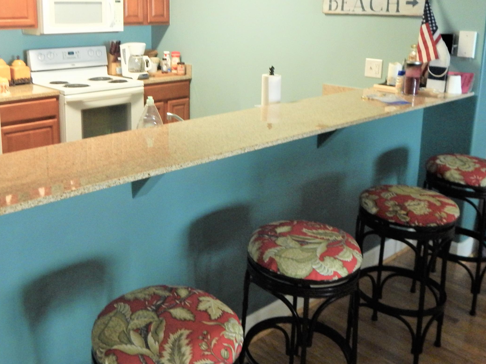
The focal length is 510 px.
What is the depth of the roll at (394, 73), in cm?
320.9
